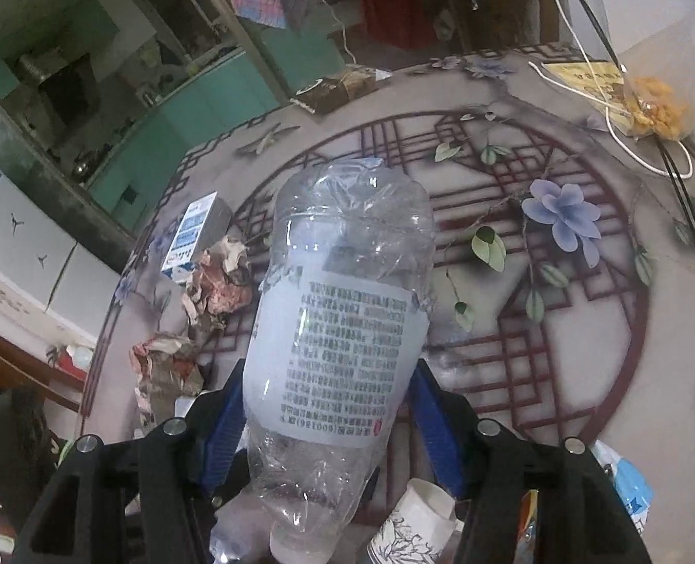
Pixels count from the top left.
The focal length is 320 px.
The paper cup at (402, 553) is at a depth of 3.5 in.
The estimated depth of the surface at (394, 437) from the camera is 6.9 in.
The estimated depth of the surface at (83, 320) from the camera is 50.1 in.
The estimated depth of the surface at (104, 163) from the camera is 61.0 in.
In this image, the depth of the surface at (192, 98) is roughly 81.5 in.
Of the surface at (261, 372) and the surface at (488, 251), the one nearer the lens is the surface at (261, 372).
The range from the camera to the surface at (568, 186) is 8.7 in.
